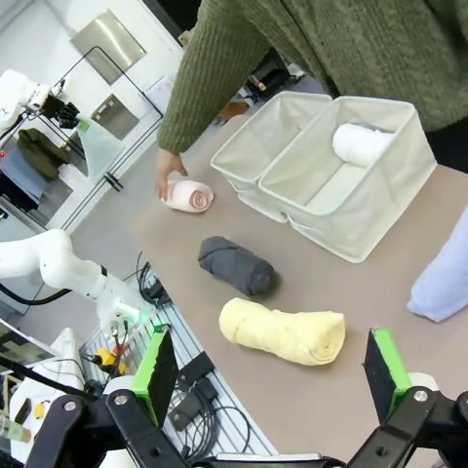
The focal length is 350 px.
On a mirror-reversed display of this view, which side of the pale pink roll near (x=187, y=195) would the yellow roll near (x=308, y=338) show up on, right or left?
left
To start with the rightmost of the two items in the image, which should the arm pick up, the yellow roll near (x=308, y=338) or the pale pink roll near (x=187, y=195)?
the yellow roll
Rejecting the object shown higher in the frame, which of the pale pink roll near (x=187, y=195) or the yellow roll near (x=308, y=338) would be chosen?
the yellow roll
